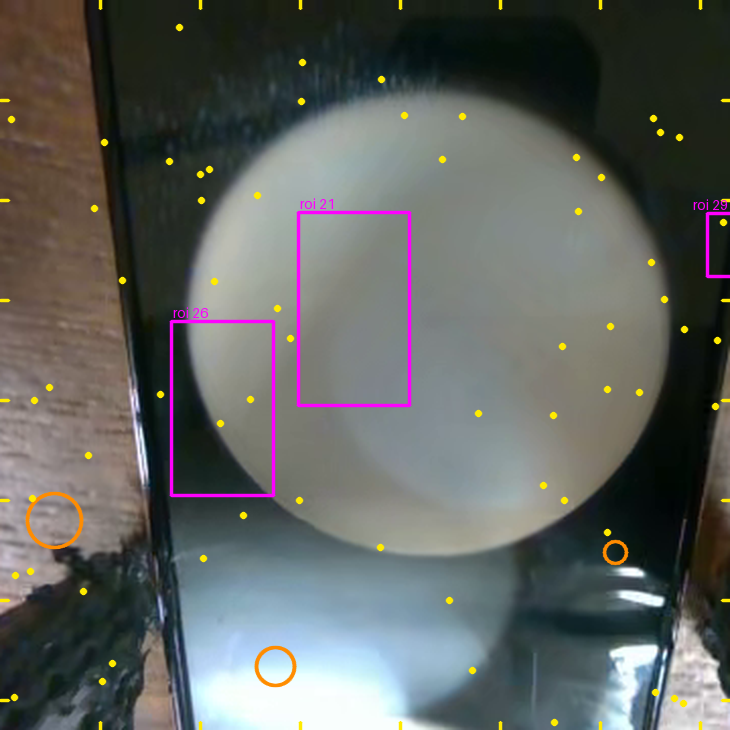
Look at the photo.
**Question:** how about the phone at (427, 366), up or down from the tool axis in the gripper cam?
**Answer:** up

